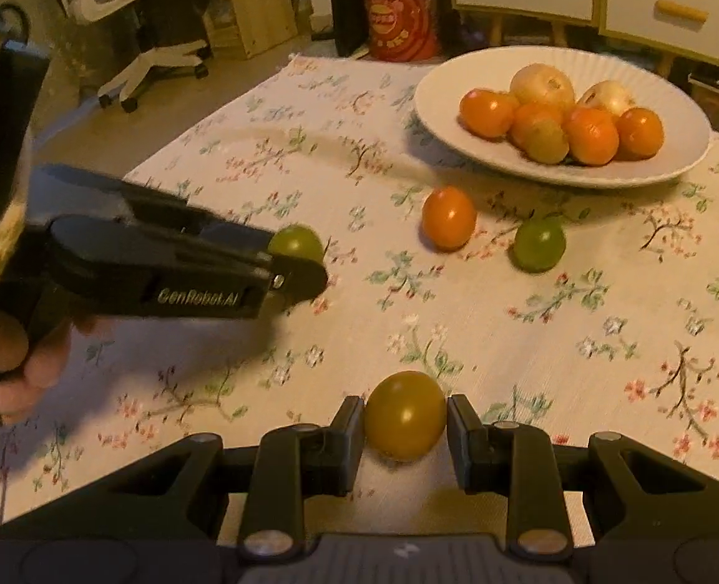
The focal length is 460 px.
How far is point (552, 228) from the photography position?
0.220m

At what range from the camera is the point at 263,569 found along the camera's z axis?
51 mm

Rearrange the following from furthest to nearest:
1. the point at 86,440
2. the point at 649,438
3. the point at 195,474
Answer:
the point at 86,440, the point at 649,438, the point at 195,474

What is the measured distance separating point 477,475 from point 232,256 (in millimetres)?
124

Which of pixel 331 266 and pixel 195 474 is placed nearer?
pixel 195 474

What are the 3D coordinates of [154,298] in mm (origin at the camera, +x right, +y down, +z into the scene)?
(-67, 2, 141)

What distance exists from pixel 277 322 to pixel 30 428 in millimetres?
166

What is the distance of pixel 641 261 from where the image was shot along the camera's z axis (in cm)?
21.2

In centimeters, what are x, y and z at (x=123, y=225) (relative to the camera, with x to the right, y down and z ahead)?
(-9.0, -2.5, 15.8)

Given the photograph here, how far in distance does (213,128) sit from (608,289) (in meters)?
0.365

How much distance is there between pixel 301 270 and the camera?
219 millimetres

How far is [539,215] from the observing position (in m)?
0.255

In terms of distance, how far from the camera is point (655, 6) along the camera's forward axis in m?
0.717

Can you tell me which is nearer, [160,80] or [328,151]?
[328,151]

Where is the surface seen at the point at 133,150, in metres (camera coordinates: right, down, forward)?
(-0.716, -0.439, 1.286)

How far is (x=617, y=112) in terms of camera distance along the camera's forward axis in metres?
0.255

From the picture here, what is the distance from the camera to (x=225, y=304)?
16.5 cm

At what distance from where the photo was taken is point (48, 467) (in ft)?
0.633

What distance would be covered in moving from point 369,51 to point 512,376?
144.5cm

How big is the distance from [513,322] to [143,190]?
0.648 ft

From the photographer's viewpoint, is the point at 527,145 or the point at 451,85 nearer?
the point at 527,145

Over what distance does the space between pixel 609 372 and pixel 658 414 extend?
0.029 meters

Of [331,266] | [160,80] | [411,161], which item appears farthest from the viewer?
[160,80]
